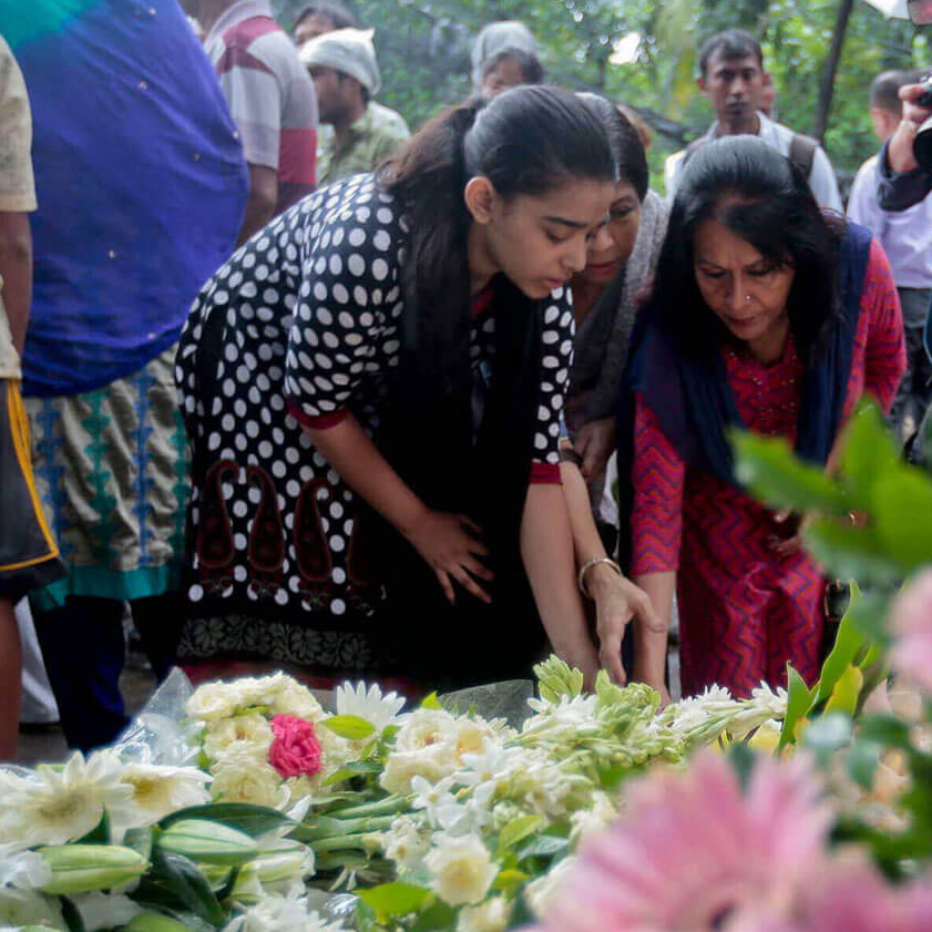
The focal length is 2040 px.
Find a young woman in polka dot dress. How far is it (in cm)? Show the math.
Position in the image: (405, 416)
Opposite edges: (334, 673), (484, 101)
Span in pixels = √((484 - 334)² + (673 - 101)²) = 591 px
Real span ≈ 83.0 cm
Depth = focal length · real span / span in pixels = 2040 · 83.0 / 591 = 286.5 cm
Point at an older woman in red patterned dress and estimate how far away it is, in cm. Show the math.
Position in the image: (757, 371)
Opposite edges: (713, 682), (775, 154)
Span in pixels = √((775 - 713)² + (682 - 154)²) = 532 px
Real span ≈ 78.8 cm
Depth = focal length · real span / span in pixels = 2040 · 78.8 / 532 = 302.2 cm
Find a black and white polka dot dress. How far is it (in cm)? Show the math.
Position in the image: (316, 376)
Opposite edges: (263, 659), (374, 181)
Span in pixels = √((374 - 263)² + (659 - 181)²) = 491 px
Real span ≈ 69.8 cm
Depth = focal length · real span / span in pixels = 2040 · 69.8 / 491 = 290.0 cm
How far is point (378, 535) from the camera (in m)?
2.919
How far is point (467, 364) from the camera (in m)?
2.803
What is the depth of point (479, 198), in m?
2.713
